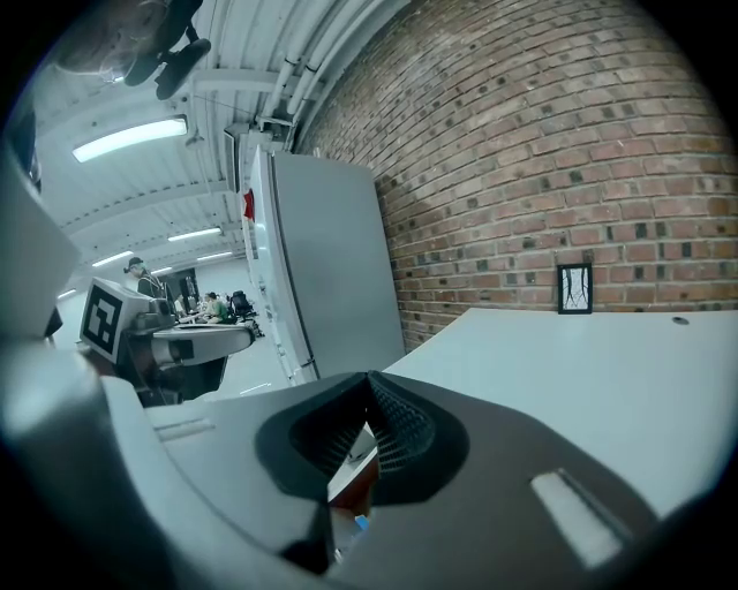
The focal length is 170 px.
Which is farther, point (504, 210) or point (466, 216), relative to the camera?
point (466, 216)

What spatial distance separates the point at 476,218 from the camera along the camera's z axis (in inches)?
21.82

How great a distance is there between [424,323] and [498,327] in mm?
438

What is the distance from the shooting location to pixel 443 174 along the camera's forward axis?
0.600 metres

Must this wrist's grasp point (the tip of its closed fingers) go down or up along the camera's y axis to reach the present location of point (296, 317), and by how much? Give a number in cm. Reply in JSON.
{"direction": "down", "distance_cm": 5.1}

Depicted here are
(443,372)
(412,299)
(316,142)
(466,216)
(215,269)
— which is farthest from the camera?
(215,269)

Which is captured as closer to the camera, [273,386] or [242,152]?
[242,152]

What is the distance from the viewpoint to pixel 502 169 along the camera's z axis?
43.1 cm

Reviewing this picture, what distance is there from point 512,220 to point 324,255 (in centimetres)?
68.5

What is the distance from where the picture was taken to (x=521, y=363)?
0.277 metres

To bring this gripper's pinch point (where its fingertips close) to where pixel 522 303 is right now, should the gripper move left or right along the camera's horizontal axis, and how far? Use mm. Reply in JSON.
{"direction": "right", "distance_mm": 536}

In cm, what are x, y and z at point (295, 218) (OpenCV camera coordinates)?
(-27.5, -25.8, 58.8)

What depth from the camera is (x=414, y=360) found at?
15.93 inches

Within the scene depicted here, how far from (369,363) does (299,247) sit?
59.4 centimetres

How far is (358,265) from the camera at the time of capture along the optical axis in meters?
0.753

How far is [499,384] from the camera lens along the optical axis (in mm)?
251

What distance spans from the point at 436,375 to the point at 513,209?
0.565 meters

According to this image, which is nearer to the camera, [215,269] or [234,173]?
[234,173]

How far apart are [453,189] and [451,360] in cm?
61.2

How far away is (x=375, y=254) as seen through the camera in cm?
81.1

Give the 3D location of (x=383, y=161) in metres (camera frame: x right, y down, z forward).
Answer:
(0.070, -0.677, 0.810)

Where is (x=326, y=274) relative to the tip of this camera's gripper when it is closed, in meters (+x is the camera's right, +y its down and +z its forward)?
(-0.162, -0.106, 0.558)

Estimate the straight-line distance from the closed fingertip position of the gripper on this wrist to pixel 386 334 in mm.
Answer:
768

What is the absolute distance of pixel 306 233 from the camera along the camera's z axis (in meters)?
0.613

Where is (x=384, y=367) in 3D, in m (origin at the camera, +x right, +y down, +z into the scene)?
(0.072, 0.400, 0.837)

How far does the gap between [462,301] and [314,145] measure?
1.801 meters

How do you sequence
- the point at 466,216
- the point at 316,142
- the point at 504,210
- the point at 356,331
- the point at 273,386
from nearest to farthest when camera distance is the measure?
the point at 504,210 → the point at 466,216 → the point at 356,331 → the point at 316,142 → the point at 273,386
